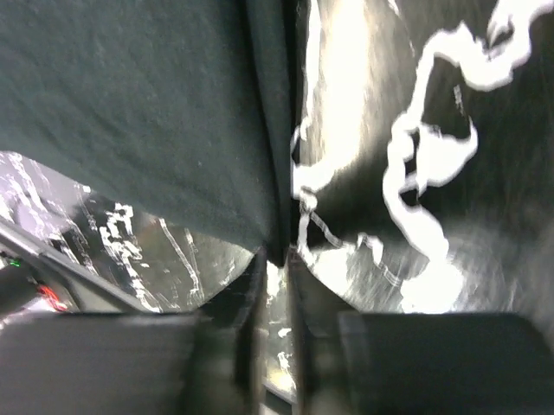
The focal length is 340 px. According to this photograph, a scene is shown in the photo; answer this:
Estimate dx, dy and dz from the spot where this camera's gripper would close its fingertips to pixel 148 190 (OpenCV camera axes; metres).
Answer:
(-0.070, -0.031, 0.035)

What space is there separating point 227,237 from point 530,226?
128 mm

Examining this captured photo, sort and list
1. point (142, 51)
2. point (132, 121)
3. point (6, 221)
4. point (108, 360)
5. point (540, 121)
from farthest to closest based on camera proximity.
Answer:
point (6, 221) > point (132, 121) > point (142, 51) > point (540, 121) > point (108, 360)

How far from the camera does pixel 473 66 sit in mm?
83

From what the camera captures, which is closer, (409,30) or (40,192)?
(409,30)

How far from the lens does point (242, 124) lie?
124 mm

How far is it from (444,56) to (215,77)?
0.236 feet

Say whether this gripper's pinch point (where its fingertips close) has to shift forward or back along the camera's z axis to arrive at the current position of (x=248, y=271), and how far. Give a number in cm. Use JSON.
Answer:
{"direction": "back", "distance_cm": 2.9}

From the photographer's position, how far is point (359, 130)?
0.357ft

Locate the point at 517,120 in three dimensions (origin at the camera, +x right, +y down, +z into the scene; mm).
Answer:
(60, -23, 84)

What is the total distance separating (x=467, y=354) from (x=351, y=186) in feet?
0.304

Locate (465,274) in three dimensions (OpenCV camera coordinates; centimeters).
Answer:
(6.3, 2.2, 11.5)

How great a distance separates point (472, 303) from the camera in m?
0.119

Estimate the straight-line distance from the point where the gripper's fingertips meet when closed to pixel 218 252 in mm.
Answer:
55

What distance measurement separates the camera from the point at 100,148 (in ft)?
0.606

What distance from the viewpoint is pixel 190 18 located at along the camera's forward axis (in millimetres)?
111

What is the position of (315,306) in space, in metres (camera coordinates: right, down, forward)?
(0.009, 0.025, 0.089)

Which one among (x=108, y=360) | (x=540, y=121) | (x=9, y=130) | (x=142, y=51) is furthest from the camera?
(x=9, y=130)

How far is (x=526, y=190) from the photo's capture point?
9.1 cm

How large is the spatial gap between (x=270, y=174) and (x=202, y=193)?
4.5cm

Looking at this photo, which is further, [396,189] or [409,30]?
[396,189]

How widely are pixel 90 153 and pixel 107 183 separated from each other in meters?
0.020

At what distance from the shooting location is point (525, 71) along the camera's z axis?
7.9 cm

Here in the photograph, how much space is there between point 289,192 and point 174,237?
0.340 feet

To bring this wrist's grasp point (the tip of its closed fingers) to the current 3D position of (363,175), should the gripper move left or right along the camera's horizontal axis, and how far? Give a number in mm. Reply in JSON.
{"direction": "right", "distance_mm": 30}

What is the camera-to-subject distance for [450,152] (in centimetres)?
9.7

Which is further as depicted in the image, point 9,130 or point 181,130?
point 9,130
